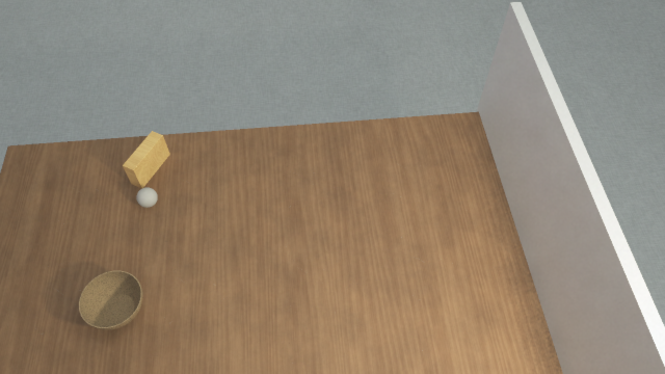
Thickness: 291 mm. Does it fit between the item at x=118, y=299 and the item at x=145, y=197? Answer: No.
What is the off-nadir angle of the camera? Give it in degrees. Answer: 34 degrees.
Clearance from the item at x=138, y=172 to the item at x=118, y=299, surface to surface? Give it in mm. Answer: 209 mm.
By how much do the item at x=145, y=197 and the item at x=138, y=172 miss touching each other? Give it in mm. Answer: 20 mm.
